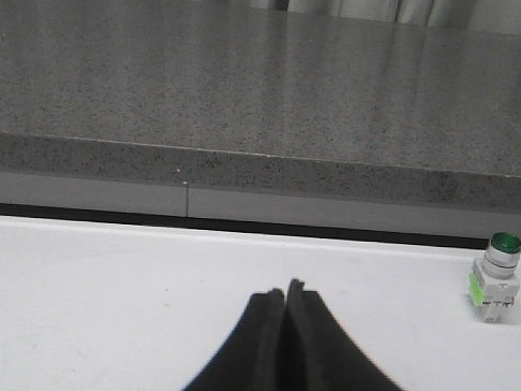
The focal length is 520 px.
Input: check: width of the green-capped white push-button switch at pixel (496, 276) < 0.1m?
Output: Yes
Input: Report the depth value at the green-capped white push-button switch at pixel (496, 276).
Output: ~45.6cm
